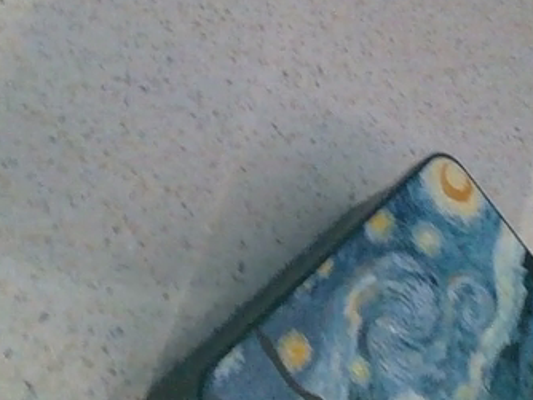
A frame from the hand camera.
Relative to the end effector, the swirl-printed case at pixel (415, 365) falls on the right.
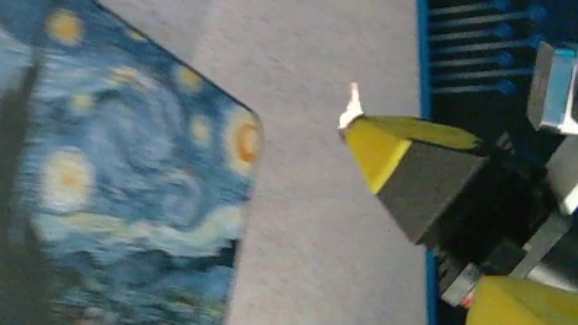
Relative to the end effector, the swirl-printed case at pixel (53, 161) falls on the left.
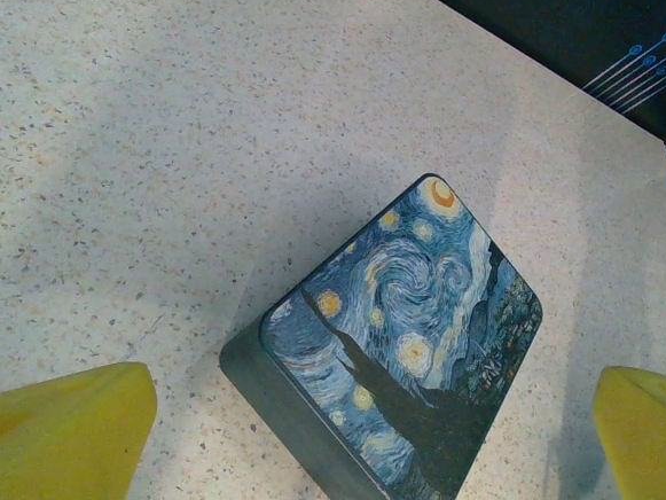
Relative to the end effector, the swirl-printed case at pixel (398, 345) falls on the right.
